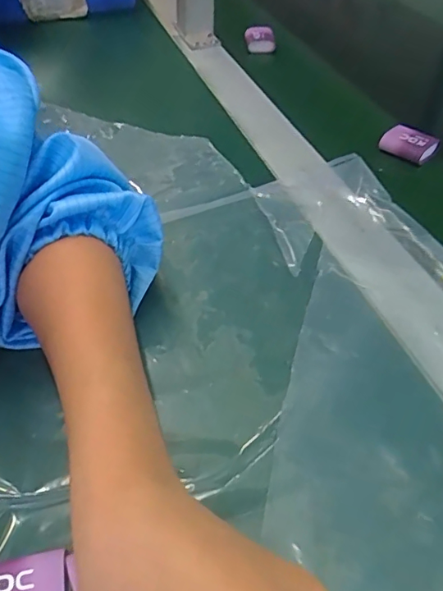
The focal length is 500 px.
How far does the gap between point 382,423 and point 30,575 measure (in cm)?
18.6

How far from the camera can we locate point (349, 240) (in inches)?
14.82

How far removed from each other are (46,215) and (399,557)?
24.1 cm

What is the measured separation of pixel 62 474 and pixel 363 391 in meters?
0.166

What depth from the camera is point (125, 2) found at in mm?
727

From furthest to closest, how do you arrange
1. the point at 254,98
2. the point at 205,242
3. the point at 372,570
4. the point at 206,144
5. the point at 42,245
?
the point at 254,98 → the point at 206,144 → the point at 205,242 → the point at 42,245 → the point at 372,570

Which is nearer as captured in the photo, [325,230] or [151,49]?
[325,230]

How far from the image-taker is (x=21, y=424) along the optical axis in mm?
265

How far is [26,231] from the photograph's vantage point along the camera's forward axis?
26.1 cm

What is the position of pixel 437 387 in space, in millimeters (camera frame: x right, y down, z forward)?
(122, 53, 289)

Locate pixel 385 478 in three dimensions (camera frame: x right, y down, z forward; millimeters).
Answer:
(81, 91, 249)

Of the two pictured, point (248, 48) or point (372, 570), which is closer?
point (372, 570)

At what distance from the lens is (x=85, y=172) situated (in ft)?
0.935

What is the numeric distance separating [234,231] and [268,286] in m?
0.060

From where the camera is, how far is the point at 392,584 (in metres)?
0.218

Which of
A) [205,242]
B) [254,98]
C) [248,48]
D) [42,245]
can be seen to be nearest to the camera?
[42,245]

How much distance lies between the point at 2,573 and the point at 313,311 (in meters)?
0.225

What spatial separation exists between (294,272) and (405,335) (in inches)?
3.35

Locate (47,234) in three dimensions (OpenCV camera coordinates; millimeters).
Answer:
(-95, -33, 270)

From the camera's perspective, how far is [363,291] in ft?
1.111

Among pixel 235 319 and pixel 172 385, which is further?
pixel 235 319

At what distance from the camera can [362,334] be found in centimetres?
31.4

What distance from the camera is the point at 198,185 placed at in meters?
0.428
